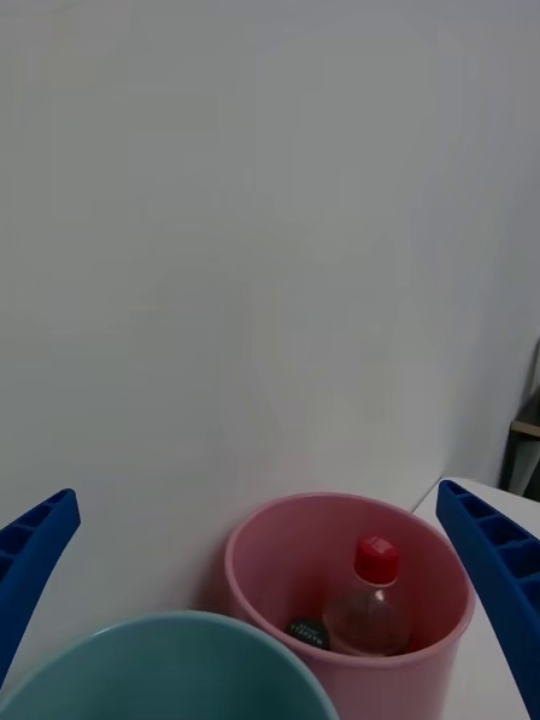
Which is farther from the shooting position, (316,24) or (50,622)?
(316,24)

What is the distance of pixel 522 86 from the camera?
74.5cm

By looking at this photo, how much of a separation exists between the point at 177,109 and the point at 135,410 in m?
0.16

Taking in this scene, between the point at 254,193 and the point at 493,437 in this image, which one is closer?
the point at 254,193

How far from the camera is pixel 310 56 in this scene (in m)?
0.33

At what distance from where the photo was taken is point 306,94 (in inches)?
13.02

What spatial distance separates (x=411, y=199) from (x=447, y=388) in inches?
14.18

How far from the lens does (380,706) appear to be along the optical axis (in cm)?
25.7

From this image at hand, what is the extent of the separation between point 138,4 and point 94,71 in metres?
0.04

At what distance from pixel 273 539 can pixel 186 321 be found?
0.658 ft

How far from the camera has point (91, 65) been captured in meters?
0.21

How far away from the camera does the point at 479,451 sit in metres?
1.07

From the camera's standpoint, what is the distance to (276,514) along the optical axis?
380mm

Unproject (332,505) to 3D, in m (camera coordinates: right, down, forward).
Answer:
(0.053, 0.124, 0.401)

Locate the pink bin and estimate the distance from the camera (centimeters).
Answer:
[264, 552], 37.3 centimeters

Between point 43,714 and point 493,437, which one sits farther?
point 493,437

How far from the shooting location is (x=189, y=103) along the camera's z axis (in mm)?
253

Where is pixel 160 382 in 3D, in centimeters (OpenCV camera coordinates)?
(-6.3, 1.3, 27.4)
